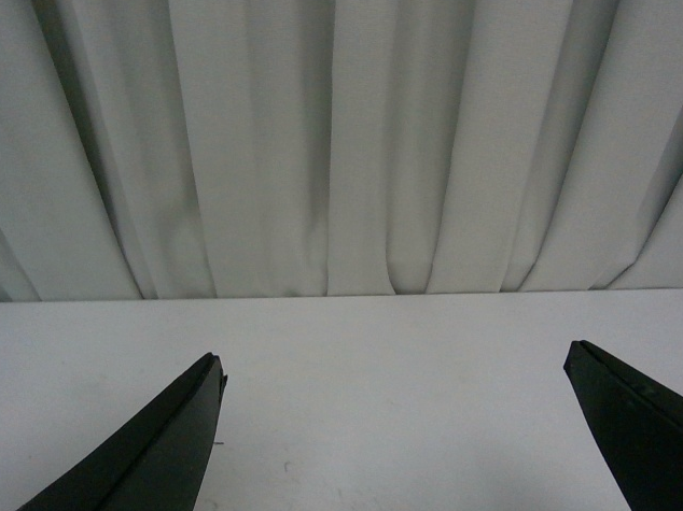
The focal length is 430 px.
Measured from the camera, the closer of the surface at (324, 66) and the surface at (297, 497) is the surface at (297, 497).
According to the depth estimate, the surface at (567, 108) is 42cm from the camera.
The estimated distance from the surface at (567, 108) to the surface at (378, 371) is 32cm.
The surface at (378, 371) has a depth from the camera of 44cm.
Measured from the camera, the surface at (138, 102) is 40cm away.
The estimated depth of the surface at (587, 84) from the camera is 40cm.
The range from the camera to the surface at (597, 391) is 9cm.
